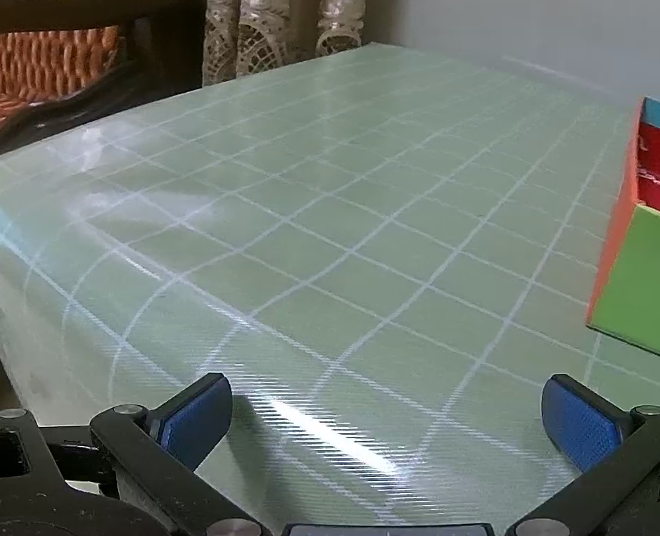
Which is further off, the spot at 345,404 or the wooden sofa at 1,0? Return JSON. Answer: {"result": "wooden sofa at 1,0"}
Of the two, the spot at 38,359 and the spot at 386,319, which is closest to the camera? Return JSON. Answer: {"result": "spot at 386,319"}
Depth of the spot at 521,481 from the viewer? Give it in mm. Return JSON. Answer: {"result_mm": 131}
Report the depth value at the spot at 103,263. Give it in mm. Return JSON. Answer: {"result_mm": 202}
